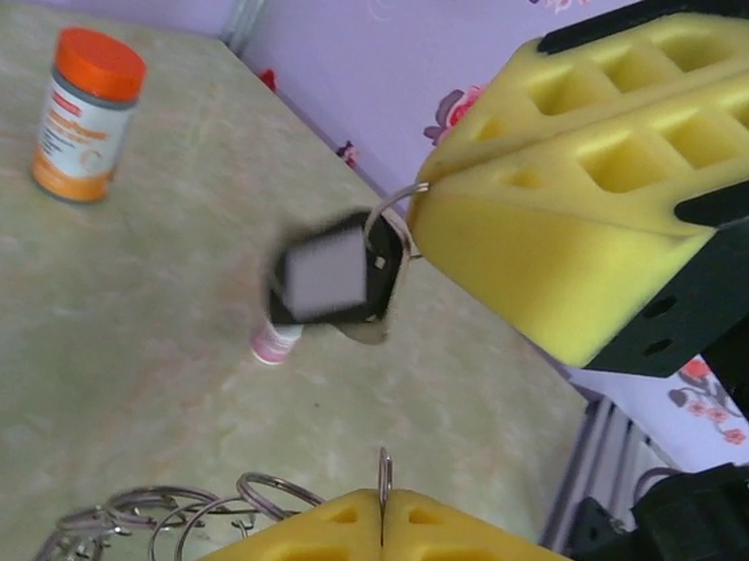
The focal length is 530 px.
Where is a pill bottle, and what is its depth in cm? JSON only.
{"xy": [98, 74], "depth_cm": 32.4}
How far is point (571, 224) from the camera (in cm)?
7.4
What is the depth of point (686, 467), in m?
0.663
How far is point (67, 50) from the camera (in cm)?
32.0
